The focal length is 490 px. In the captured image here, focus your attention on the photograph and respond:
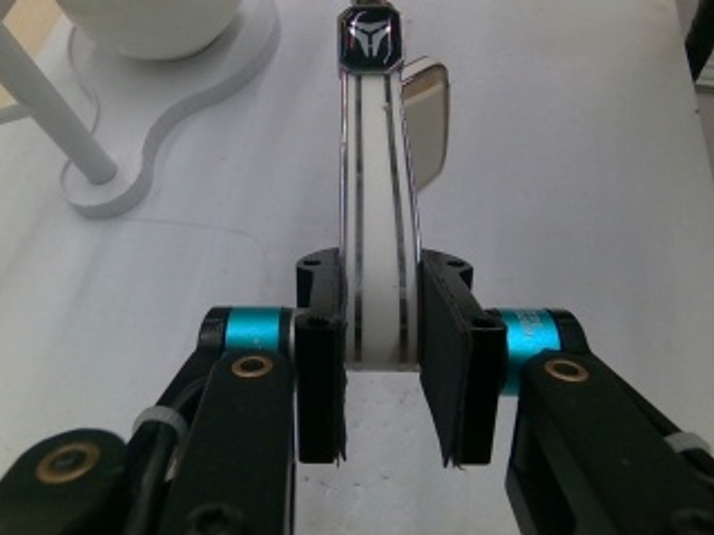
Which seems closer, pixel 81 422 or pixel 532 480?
pixel 532 480

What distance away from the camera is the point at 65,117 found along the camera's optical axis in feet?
0.874

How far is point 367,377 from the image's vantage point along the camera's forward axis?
0.856 ft

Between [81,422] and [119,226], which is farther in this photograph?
[119,226]

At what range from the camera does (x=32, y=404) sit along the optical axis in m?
0.261

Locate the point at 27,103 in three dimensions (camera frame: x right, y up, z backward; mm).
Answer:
(-174, 87, -246)

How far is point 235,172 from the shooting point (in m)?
0.326

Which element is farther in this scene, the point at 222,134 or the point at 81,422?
the point at 222,134

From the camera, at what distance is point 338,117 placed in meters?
0.343

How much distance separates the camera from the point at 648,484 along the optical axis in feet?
0.161

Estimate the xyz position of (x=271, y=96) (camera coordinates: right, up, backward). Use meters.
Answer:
(-0.064, 0.126, -0.355)

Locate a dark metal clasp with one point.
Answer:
(369, 39)

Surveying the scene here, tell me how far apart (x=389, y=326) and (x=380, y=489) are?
177 mm

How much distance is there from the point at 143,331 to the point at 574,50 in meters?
0.357

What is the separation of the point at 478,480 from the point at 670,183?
0.713ft

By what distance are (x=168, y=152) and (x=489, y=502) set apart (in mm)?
294

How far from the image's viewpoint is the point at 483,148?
0.326m

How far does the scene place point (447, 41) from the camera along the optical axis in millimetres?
373
